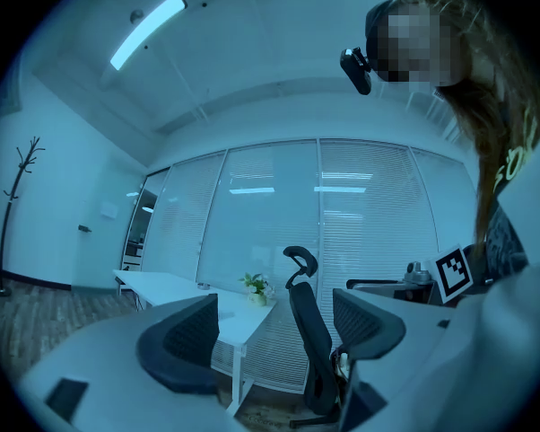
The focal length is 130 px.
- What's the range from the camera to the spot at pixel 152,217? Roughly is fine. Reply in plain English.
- Estimated at 1.6 m.
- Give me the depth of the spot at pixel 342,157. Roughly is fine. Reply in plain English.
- Estimated at 1.2 m.
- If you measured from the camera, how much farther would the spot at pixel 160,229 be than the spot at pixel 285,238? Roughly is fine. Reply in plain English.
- I'd say 0.4 m.
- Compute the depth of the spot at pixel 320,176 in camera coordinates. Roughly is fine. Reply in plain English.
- Approximately 1.1 m.
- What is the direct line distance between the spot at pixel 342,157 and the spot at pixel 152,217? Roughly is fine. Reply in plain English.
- My estimate is 2.5 m.
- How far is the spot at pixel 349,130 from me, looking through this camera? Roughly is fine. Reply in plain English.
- It's about 1.2 m away.
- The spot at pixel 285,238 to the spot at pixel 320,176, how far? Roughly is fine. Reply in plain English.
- 0.6 m or so.
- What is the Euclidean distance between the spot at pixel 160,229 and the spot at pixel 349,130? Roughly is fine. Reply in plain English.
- It's about 2.6 m.
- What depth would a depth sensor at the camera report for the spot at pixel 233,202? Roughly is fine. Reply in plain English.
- Approximately 1.3 m.
